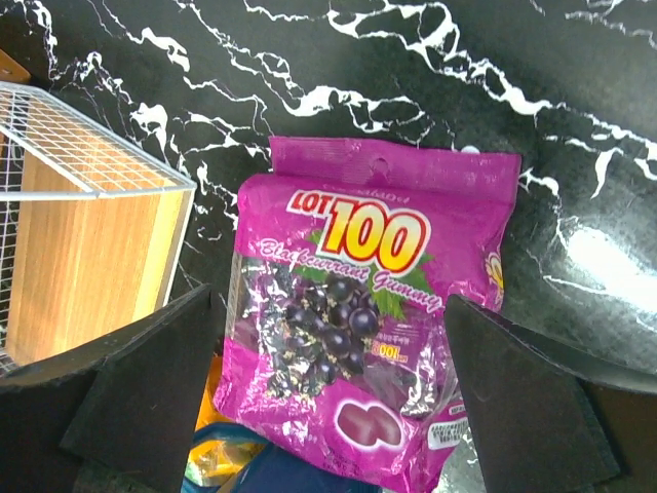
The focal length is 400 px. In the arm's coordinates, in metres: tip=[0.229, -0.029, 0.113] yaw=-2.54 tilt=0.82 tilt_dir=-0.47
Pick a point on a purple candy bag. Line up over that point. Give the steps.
Purple candy bag: pixel (363, 231)
Going straight down, the gripper lands at: (369, 279)
Offset right in the image ~ -0.003 m
Offset up in the image ~ 0.022 m
Image right, in the arm's axes = (cos(yaw), sin(yaw)) = (cos(-2.54), sin(-2.54)) = (-0.824, -0.566)
Image up, in the arm's axes = (-sin(yaw), cos(yaw)) = (0.566, -0.824)
Move = offset right * image right + offset up * image up = -0.003 * (-0.824, -0.566) + 0.022 * (0.566, -0.824) = (0.015, -0.016) m
Goal = tip + move = (0.229, -0.029) + (0.015, -0.016) = (0.244, -0.045) m
Distance to move = sqrt(0.015**2 + (-0.016)**2) = 0.022 m
Already lined up (within 0.02 m)? 0.022 >= 0.02, so no
